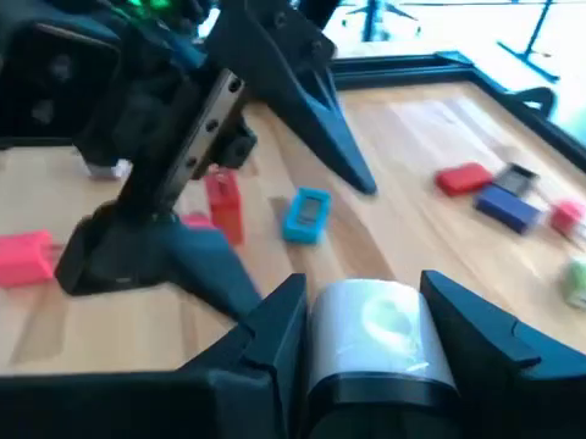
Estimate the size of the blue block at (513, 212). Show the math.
Physical span ≈ 6.3 cm
Edge pixels: (480, 193), (533, 223)
Apparent span = √((533 - 480)² + (223 - 193)²) = 61 px
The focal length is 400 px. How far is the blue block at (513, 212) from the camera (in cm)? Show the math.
Distance = focal length · physical span / apparent span = 400 · 6.3 / 61 = 41.3 cm
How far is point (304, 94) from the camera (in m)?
0.141
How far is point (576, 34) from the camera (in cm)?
355.2
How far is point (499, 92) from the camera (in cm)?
63.7
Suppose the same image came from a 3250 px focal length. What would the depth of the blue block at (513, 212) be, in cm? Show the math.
Distance = focal length · physical span / apparent span = 3250 · 6.3 / 61 = 335.7 cm
